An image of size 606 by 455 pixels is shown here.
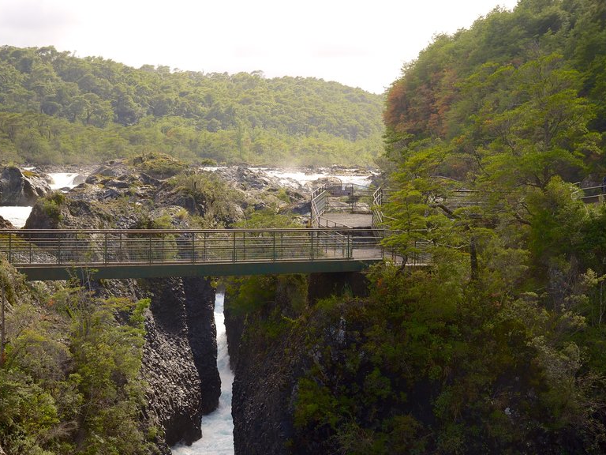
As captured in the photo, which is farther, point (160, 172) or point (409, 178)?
point (160, 172)

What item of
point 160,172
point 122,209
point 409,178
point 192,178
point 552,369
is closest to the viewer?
point 552,369

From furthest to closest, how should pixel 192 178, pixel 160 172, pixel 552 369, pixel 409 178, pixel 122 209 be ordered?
pixel 160 172 → pixel 192 178 → pixel 122 209 → pixel 409 178 → pixel 552 369

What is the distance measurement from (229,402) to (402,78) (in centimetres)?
3452

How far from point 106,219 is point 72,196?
13538 millimetres

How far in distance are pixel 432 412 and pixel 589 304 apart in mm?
6366

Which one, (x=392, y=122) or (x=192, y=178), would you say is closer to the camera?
(x=192, y=178)

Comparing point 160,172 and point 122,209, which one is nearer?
point 122,209

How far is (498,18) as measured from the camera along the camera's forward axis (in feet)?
164

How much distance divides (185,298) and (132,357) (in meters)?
14.2

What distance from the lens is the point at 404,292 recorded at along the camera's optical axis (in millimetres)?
21917

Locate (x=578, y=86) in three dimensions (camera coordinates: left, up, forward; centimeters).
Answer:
(-1441, 737, 3402)

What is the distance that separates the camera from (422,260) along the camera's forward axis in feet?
77.2

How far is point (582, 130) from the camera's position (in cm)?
2733

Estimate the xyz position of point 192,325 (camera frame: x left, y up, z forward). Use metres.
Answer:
(5.85, -5.19, 33.13)

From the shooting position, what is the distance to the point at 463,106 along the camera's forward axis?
4289 centimetres

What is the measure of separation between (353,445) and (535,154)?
43.3ft

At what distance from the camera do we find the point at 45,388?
51.9 ft

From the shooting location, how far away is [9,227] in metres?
27.6

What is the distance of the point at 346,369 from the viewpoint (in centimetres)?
2119

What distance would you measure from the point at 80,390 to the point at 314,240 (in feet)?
35.8

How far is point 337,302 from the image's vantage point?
22.6 m

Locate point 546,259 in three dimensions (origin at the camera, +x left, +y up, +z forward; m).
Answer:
(-8.73, -1.15, 23.30)
